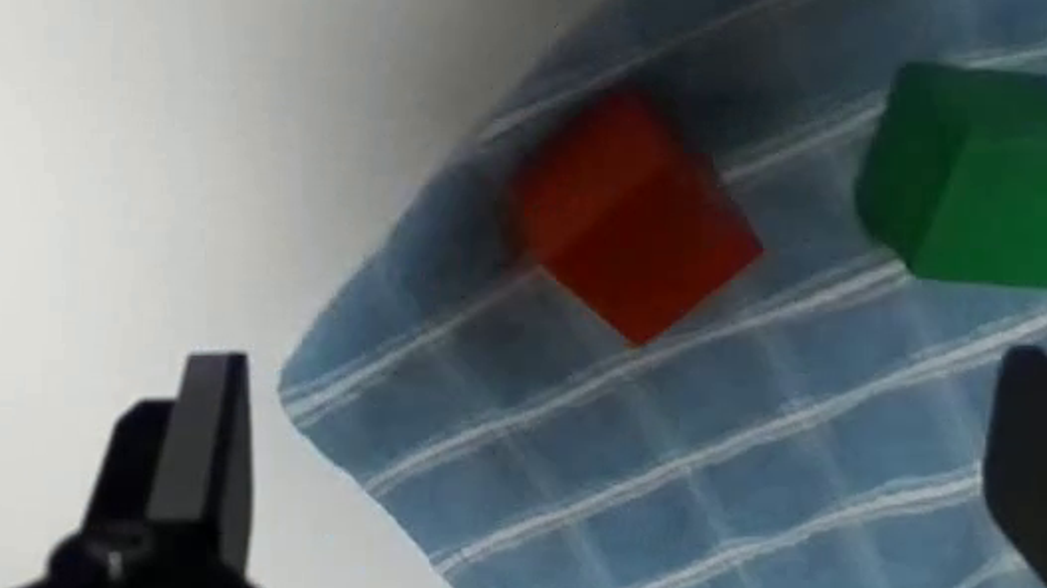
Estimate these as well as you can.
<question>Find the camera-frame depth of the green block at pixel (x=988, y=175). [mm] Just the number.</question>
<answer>395</answer>
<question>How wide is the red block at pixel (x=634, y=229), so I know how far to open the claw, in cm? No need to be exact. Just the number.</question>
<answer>7</answer>
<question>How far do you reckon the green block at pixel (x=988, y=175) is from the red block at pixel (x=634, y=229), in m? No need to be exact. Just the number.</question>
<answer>0.10</answer>
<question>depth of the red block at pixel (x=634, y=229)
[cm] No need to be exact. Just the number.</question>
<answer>40</answer>
